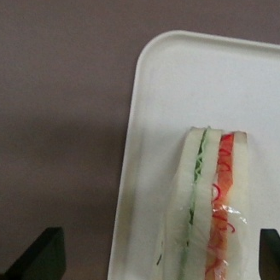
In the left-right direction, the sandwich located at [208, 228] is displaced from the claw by 2.4 cm right.
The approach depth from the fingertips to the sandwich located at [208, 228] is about 3.8 cm.
